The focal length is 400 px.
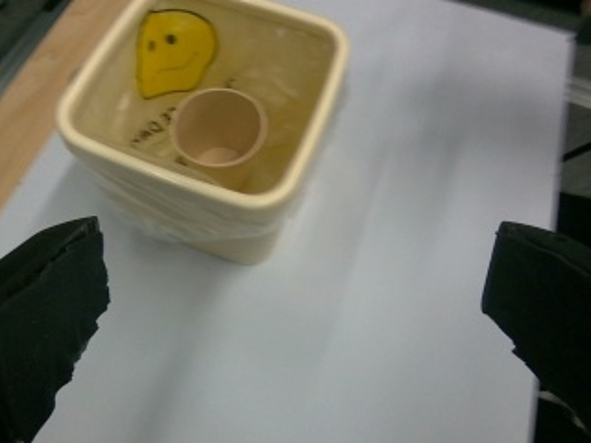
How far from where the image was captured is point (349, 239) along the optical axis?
1.262ft

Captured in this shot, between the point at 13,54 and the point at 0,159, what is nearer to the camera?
the point at 0,159

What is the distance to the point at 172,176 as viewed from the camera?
0.742ft

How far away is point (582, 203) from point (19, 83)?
0.64m

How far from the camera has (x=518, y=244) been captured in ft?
0.28

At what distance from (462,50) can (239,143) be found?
0.971 feet

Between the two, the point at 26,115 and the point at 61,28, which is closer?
the point at 26,115

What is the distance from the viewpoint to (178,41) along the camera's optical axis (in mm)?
310

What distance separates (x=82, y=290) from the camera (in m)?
0.07

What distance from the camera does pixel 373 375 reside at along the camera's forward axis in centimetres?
34.1

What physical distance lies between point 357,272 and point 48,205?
0.987 feet

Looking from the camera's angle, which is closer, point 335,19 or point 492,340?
point 492,340

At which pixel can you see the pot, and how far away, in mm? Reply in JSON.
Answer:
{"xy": [235, 216], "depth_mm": 241}

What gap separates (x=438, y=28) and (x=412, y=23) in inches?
1.22

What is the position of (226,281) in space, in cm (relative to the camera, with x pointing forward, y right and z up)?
(35.7, -6.3, -5.4)

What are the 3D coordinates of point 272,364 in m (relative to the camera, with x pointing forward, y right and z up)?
(0.335, -0.020, -0.120)

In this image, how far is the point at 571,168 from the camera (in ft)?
4.01

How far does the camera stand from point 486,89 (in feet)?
1.53
